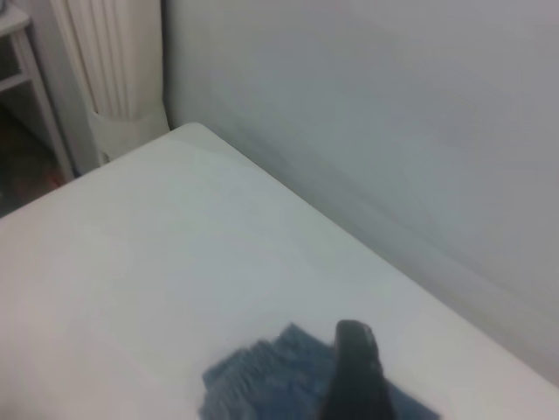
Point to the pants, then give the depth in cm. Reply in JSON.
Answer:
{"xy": [262, 376], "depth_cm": 73.3}

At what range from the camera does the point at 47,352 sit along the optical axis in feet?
2.394

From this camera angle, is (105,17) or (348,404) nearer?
(348,404)

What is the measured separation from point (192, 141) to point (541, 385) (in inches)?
27.36

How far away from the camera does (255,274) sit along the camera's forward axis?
32.98 inches

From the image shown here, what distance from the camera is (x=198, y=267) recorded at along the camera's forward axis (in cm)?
83.6

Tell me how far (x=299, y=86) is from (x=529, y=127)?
1.224 ft

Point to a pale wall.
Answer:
(392, 105)

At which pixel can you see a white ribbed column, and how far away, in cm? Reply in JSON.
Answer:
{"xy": [110, 69], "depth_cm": 98.1}

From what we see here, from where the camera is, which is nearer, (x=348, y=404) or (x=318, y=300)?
(x=348, y=404)

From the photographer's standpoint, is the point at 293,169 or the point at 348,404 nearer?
the point at 348,404

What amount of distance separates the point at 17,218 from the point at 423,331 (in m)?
0.663

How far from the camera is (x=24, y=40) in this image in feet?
4.626

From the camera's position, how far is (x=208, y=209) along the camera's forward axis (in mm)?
907

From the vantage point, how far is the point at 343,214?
974 millimetres

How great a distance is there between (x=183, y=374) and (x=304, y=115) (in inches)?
17.93

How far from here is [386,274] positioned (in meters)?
0.846

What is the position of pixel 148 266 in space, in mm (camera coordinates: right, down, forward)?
(-196, 81, 825)

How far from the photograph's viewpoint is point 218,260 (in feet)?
2.783

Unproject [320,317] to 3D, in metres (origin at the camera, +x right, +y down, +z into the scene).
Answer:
(0.069, 0.153, 0.793)
